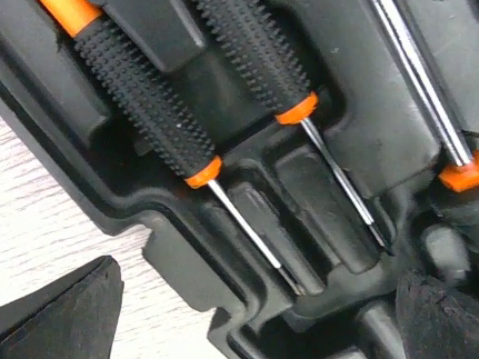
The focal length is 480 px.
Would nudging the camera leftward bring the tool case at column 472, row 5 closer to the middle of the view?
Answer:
No
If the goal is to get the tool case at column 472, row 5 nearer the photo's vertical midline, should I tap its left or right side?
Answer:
Right
